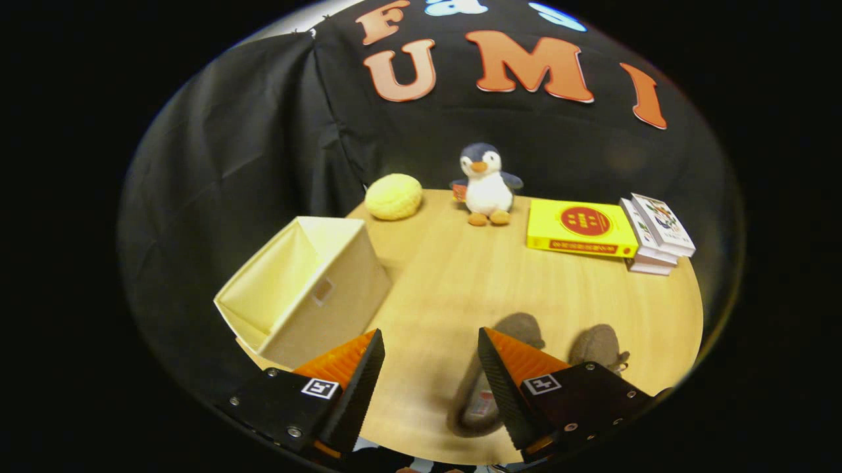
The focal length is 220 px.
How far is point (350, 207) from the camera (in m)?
1.10
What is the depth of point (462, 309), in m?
0.36
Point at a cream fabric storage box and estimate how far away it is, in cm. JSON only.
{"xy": [309, 289], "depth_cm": 22.1}
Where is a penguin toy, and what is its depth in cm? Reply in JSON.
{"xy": [487, 185], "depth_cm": 49.8}
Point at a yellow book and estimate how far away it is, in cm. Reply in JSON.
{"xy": [582, 228], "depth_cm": 38.8}
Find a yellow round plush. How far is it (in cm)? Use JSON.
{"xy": [393, 196], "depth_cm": 55.8}
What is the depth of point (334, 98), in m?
0.72
